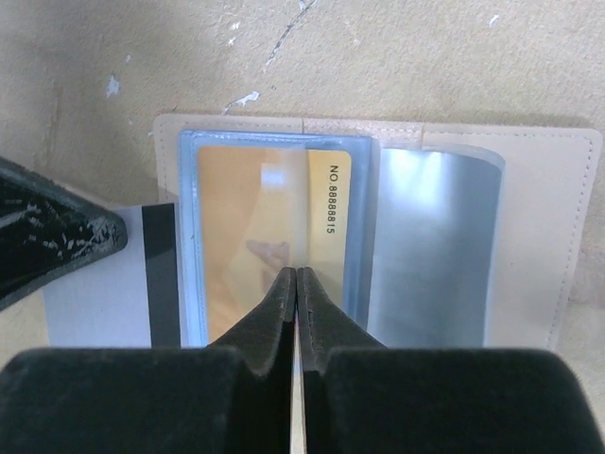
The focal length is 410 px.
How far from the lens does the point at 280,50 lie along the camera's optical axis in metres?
0.146

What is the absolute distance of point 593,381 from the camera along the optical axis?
164 mm

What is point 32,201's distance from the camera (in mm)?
118

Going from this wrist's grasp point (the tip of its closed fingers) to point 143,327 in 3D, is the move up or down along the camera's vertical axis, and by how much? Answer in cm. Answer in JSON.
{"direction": "down", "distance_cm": 2.3}

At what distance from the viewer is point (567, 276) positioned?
154 mm

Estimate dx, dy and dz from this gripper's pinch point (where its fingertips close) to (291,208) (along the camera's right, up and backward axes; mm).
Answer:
(-2, 24, -2)

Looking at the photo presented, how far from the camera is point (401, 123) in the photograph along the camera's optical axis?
0.483 ft

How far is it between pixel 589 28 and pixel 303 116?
97mm

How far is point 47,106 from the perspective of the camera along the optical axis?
0.538ft

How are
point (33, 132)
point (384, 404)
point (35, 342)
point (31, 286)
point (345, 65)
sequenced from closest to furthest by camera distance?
point (384, 404)
point (31, 286)
point (345, 65)
point (33, 132)
point (35, 342)

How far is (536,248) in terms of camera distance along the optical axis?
6.00 inches

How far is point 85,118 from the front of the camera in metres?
0.163

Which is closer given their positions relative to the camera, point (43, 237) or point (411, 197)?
point (43, 237)

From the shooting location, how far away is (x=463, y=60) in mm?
139

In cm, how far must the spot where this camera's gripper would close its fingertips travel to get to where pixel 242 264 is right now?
2.4

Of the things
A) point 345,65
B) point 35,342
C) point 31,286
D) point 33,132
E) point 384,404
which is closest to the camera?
point 384,404

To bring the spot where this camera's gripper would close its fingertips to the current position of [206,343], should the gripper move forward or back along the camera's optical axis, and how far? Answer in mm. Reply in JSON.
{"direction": "forward", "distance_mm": 22}

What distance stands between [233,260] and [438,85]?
0.321 feet

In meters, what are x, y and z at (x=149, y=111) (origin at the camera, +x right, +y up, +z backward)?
(-0.059, 0.045, -0.159)

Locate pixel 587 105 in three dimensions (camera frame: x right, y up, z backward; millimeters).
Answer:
(96, 41, -138)

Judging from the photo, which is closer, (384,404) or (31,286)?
(384,404)

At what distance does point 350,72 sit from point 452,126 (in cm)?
4.1

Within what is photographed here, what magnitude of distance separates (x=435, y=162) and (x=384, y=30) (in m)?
0.048

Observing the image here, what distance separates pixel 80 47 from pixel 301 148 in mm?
94

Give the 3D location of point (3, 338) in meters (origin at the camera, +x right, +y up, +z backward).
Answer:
(-0.149, -0.055, -0.201)

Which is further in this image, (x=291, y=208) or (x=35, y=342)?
(x=35, y=342)

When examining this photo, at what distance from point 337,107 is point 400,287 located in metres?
0.071
